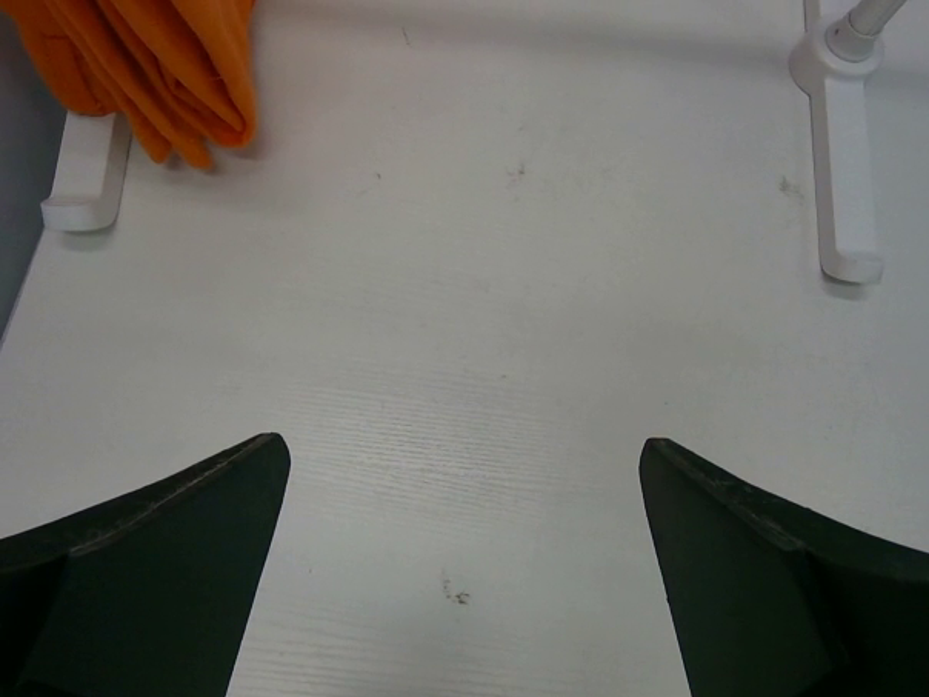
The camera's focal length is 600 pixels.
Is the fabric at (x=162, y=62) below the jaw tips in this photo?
No.

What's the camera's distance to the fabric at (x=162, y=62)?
Looks like 28.3 cm.

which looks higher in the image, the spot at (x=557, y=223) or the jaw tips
The spot at (x=557, y=223) is higher in the image.

